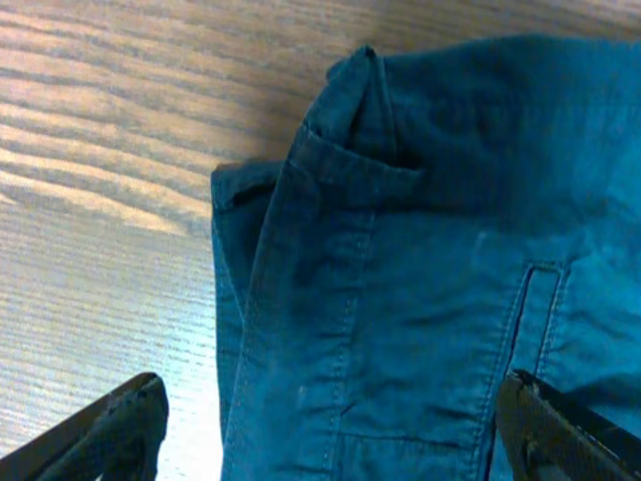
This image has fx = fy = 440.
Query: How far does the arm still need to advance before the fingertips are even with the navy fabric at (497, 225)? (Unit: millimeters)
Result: 79
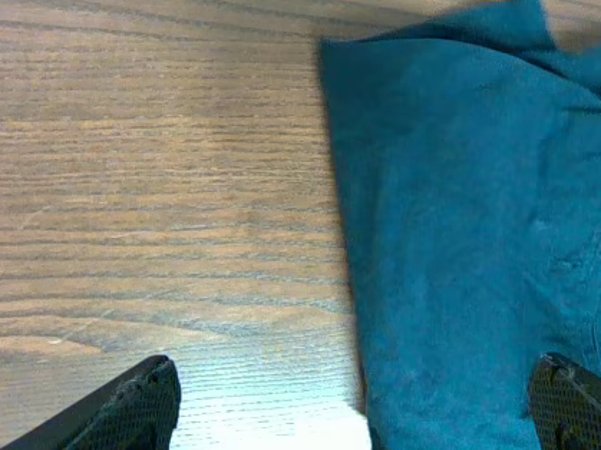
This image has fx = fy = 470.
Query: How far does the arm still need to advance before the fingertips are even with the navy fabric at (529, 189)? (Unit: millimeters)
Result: 235
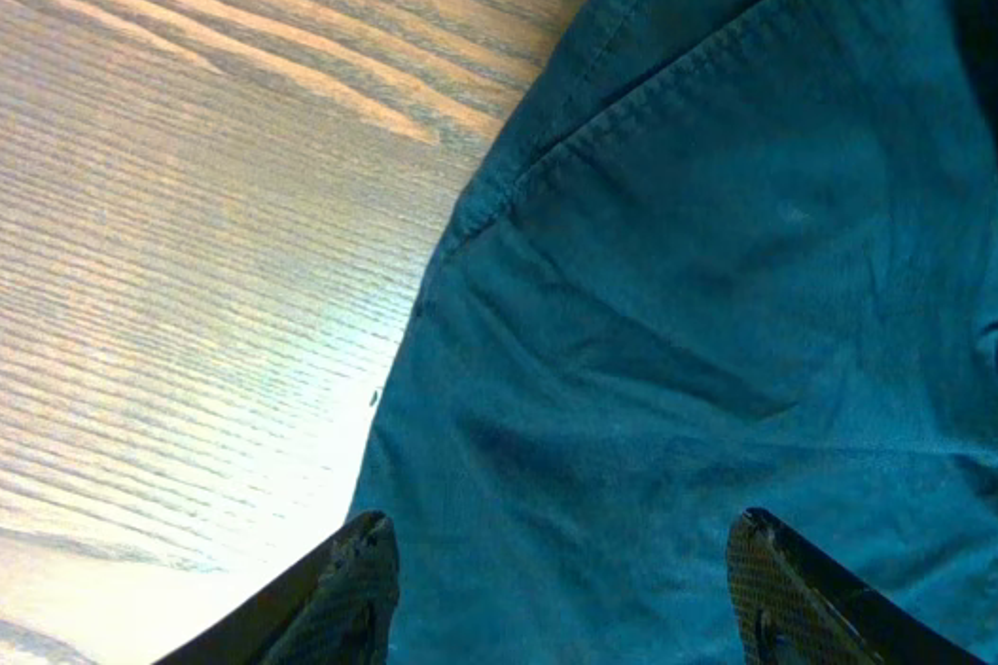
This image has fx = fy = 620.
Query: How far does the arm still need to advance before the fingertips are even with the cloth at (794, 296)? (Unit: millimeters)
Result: 140
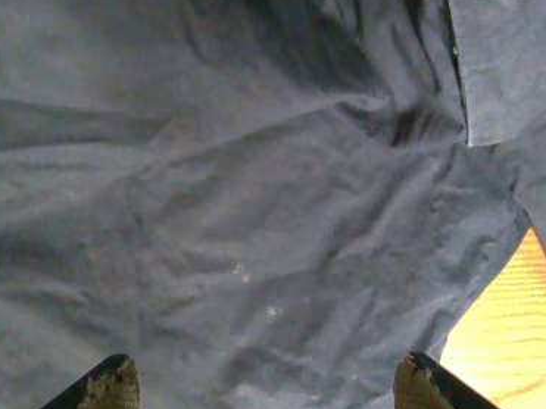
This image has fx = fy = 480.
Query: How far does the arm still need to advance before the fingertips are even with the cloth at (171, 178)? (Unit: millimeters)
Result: 129
